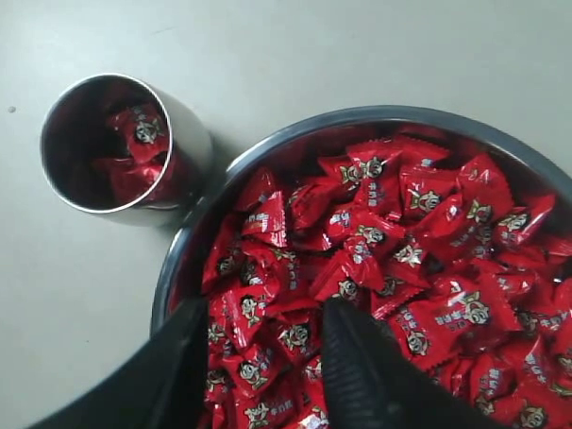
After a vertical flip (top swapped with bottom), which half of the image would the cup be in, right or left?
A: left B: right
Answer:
A
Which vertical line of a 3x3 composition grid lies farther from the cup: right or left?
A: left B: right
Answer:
B
